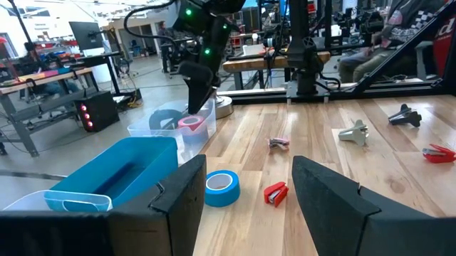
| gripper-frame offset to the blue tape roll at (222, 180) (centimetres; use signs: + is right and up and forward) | [-2.3, -15.1, 23.2] |
